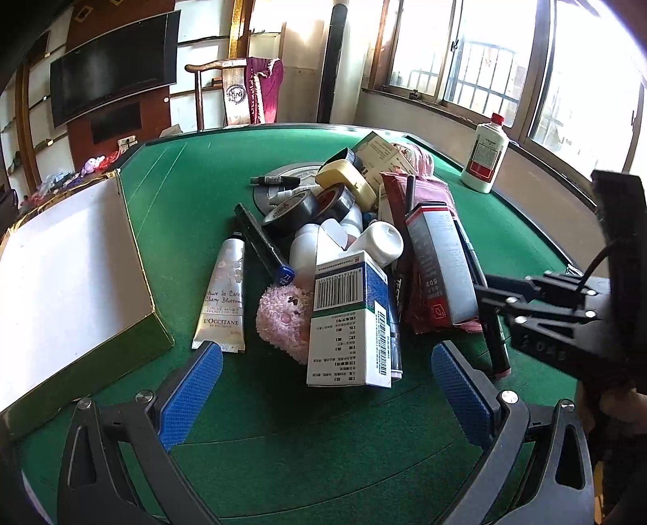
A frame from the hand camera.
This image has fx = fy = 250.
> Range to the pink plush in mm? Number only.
151
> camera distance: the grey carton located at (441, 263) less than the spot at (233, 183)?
Yep
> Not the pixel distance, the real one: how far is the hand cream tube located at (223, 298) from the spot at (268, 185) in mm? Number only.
217
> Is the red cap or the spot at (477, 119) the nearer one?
red cap
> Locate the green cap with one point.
Not in view
